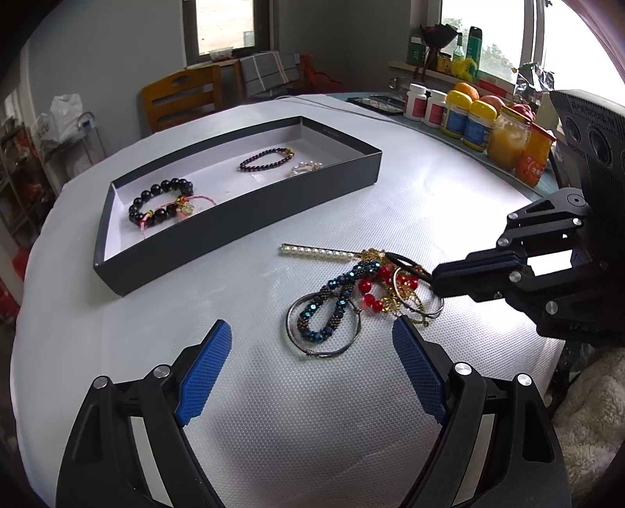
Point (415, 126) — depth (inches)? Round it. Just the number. 18
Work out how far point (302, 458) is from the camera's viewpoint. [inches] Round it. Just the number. 4
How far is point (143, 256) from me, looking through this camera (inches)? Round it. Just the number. 6
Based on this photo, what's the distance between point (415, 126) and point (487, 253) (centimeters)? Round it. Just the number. 47
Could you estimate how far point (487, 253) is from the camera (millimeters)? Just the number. 113
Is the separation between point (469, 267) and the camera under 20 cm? yes
